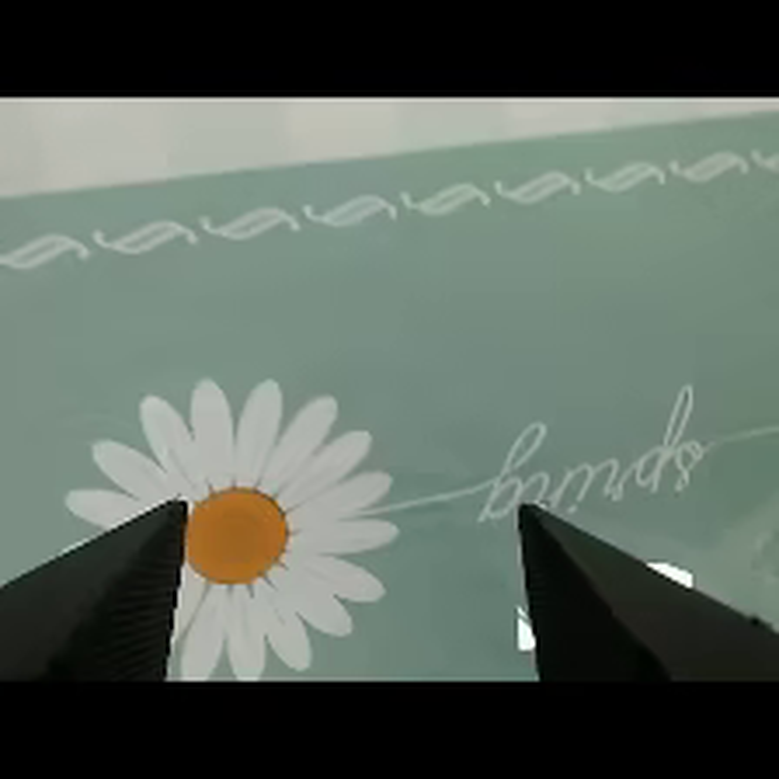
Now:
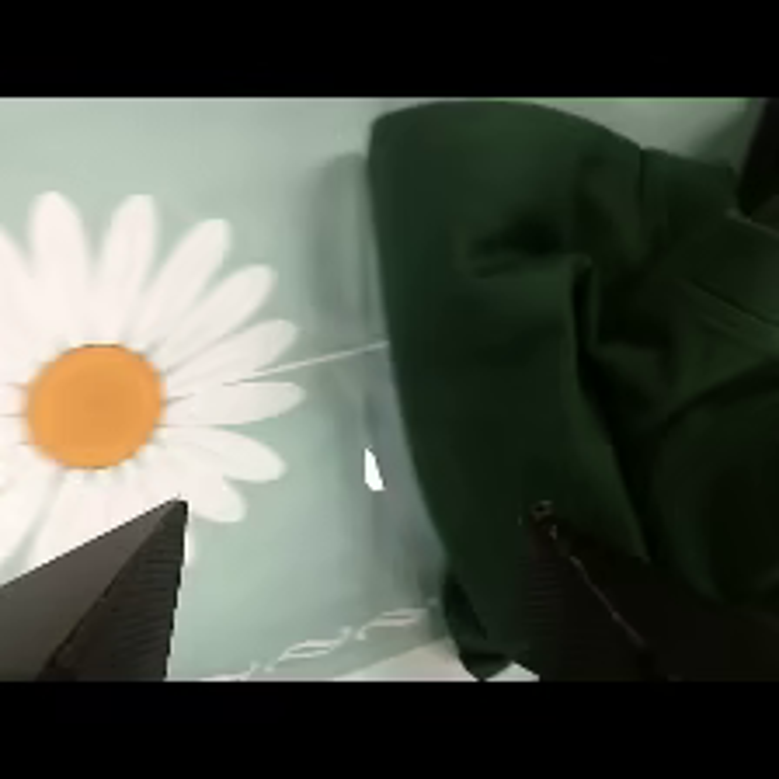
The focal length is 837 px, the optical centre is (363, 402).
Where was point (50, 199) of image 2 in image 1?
[203, 384]
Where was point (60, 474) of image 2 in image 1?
[208, 586]
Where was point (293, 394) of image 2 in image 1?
[390, 531]
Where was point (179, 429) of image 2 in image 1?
[298, 555]
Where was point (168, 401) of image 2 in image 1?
[290, 533]
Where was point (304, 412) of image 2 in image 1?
[399, 546]
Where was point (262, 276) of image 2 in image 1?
[361, 439]
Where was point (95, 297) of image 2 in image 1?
[237, 454]
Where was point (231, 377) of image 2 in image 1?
[338, 515]
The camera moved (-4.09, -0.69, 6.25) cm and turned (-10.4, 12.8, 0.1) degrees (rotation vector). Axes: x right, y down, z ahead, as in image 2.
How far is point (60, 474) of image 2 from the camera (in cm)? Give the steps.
Same point in image 1: (208, 586)
Lens distortion: small
Without the rotation = (208, 586) rotated by (10.4, -12.8, -0.1) degrees = (9, 438)
Shift in x = 9 - 60 = -51 px
Pixels from centre = 9 - 363 = -354 px
Depth = (focal length * move right - pixels from centre * move ahead) / shift = (837 * (-4.09) - (-354) * 6.25) / (-51) = (-3423.33 - (-2212.5)) / (-51) = -1210.83 / (-51) = 23.7 cm
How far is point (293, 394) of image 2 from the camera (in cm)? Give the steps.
Same point in image 1: (390, 531)
Lens distortion: small
Without the rotation = (390, 531) rotated by (10.4, -12.8, -0.1) degrees = (201, 378)
Shift in x = 201 - 293 = -92 px
Pixels from centre = 201 - 363 = -162 px
Depth = (focal length * move right - pixels from centre * move ahead) / shift = (837 * (-4.09) - (-162) * 6.25) / (-92) = (-3423.33 - (-1012.5)) / (-92) = -2410.83 / (-92) = 26.2 cm
